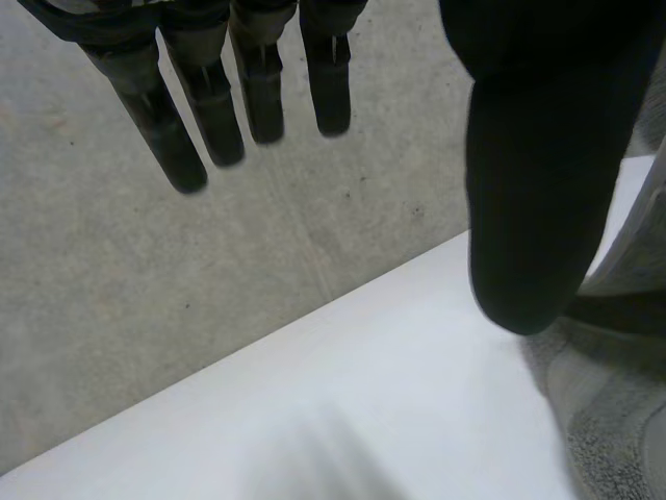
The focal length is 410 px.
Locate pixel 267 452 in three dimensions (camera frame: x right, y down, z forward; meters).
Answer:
(-0.062, 0.186, 0.381)

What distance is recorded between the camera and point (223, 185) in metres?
0.629

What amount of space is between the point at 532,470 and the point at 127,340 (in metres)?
0.555

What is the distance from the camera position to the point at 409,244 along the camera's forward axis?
744mm

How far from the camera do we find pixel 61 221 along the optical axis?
1.847 ft

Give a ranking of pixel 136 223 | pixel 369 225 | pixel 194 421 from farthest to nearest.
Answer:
pixel 369 225 > pixel 136 223 > pixel 194 421

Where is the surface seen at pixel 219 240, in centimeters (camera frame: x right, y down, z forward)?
(-17.8, -2.1, 63.4)

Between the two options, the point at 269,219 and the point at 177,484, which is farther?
the point at 269,219

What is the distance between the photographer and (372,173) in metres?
0.709

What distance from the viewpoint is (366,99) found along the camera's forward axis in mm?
694

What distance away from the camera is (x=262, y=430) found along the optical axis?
417 mm

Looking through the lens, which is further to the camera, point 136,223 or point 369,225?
point 369,225

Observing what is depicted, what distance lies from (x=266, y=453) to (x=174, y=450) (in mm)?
137

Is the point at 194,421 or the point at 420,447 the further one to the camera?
the point at 194,421

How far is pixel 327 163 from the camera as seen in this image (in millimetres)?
681

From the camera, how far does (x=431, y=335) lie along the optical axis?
1.505 feet

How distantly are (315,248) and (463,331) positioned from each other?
31.5 centimetres

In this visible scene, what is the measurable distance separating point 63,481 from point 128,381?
0.150 metres

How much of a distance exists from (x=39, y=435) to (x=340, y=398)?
0.470 meters

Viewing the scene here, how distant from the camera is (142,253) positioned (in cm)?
60.0

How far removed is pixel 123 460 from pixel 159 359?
0.559ft

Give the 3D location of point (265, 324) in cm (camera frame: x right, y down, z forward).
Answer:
(-11.2, 11.6, 67.0)

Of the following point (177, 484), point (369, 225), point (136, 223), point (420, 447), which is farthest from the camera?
point (369, 225)
